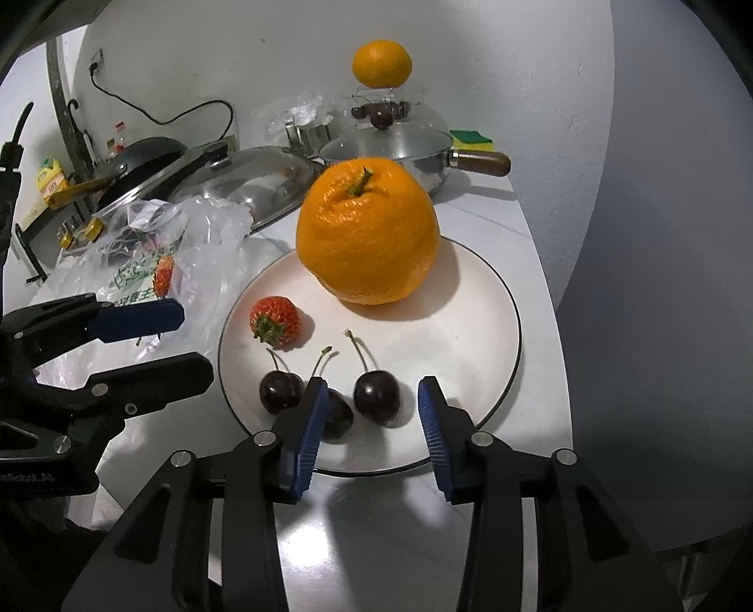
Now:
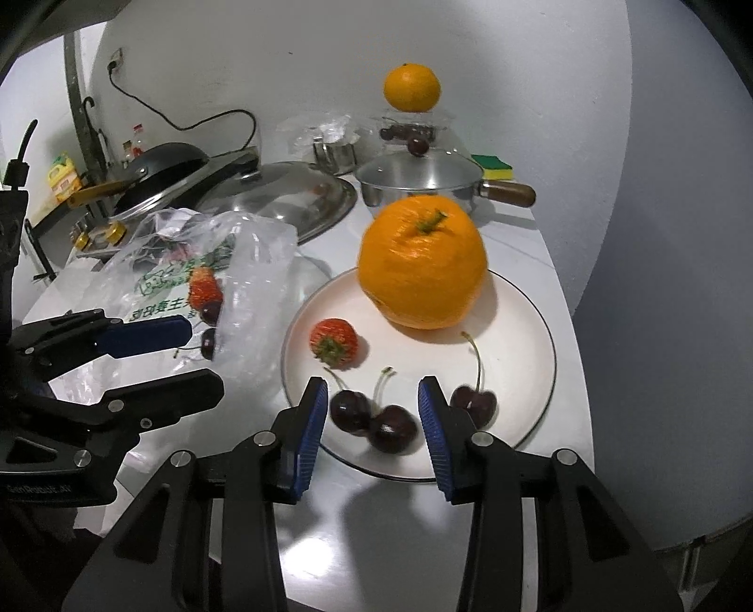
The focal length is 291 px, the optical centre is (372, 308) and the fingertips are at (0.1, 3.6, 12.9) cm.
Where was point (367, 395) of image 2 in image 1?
[301, 376]
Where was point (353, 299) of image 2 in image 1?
[302, 276]
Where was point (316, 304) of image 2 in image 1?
[261, 283]
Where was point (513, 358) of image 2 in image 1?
[474, 336]
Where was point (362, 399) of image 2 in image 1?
[293, 381]
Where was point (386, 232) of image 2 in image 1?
[314, 198]
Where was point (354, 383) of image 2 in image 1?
[295, 364]
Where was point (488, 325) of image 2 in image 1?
[448, 300]
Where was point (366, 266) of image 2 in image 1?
[300, 236]
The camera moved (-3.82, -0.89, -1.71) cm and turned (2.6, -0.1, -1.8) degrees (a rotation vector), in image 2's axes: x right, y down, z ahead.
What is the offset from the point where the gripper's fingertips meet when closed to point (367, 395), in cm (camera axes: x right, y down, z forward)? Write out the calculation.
Match in image 1: (301, 376)
Lens distortion: small
Without the rotation = (301, 376) rotated by (-2.6, 0.1, 1.8) degrees = (298, 388)
Shift in x = 298 - 367 = -69 px
Pixels from centre = 298 - 372 = -74 px
Depth = (focal length * move right - pixels from centre * move ahead) / shift = (291 * (-3.82) - (-74) * (-1.71)) / (-69) = (-1111.62 - 126.54) / (-69) = -1238.16 / (-69) = 17.9 cm
Right of the camera = (x - centre x) * depth / focal length = (367 - 372) * 17.9 / 291 = -0.3 cm
Down from the camera = (y - centre y) * depth / focal length = (395 - 308) * 17.9 / 291 = 5.4 cm
From the fingertips = (right, down, depth) - fingertips = (-0.3, 5.4, 17.9) - (0.1, 3.6, 12.9) = (-0.4, 1.8, 5.0) cm
Would closing now pinch that exact spot? no
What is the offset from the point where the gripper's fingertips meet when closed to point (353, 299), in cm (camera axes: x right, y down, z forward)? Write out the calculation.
Match in image 1: (302, 276)
Lens distortion: small
Without the rotation = (302, 276) rotated by (-2.6, 0.1, 1.8) degrees = (304, 287)
Shift in x = 304 - 353 = -49 px
Pixels from centre = 304 - 372 = -68 px
Depth = (focal length * move right - pixels from centre * move ahead) / shift = (291 * (-3.82) - (-68) * (-1.71)) / (-49) = (-1111.62 - 116.28) / (-49) = -1227.9 / (-49) = 25.1 cm
Right of the camera = (x - centre x) * depth / focal length = (353 - 372) * 25.1 / 291 = -1.6 cm
Down from the camera = (y - centre y) * depth / focal length = (299 - 308) * 25.1 / 291 = -0.8 cm
From the fingertips = (right, down, depth) - fingertips = (-1.6, -0.8, 25.1) - (0.1, 3.6, 12.9) = (-1.7, -4.4, 12.2) cm
Would closing now pinch that exact spot? no
